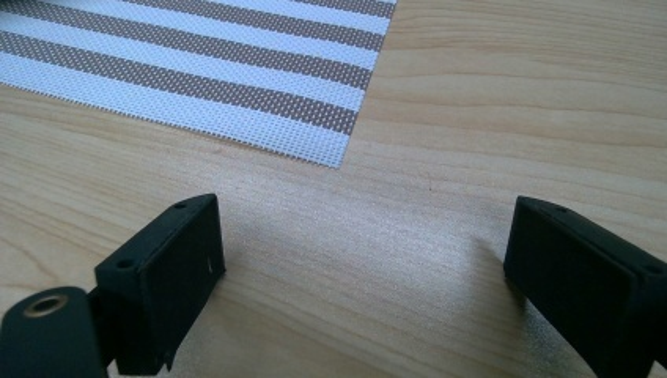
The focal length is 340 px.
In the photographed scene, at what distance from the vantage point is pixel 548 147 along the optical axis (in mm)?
122

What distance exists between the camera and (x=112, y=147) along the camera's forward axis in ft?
0.400

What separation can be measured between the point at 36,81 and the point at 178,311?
0.132 metres

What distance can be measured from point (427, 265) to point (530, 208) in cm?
3.5

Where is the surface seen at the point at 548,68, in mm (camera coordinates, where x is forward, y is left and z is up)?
(141, -89, 50)

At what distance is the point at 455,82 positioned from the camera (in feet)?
0.447

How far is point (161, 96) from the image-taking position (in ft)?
0.435

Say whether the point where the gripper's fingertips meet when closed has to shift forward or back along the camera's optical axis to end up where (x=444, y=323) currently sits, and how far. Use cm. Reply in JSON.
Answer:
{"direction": "back", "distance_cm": 1.8}

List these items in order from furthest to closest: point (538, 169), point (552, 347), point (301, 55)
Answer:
point (301, 55)
point (538, 169)
point (552, 347)

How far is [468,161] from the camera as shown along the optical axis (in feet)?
0.390

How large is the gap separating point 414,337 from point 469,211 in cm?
4.3

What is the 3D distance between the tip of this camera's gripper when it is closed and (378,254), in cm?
1.7

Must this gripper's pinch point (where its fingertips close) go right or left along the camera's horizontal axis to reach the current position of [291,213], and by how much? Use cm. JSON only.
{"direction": "left", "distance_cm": 2.2}

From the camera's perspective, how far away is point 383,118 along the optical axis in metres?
0.128

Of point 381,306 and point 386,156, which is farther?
point 386,156

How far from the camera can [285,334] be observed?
93 mm

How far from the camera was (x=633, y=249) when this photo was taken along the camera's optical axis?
6.1cm

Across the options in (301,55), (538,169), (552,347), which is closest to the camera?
(552,347)

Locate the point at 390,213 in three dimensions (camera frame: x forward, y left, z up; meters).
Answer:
(0.110, -0.019, -0.008)

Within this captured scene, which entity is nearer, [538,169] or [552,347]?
[552,347]

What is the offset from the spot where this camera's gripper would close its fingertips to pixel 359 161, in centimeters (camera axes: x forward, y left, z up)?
(0.6, 0.0, 1.6)

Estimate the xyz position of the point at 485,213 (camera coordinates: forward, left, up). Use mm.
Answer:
(110, -49, -8)

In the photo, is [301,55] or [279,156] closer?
[279,156]

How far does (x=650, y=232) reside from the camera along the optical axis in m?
0.107

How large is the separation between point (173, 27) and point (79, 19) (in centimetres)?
4.5

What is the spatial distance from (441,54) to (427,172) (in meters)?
0.060

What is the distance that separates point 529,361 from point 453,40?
0.125 m
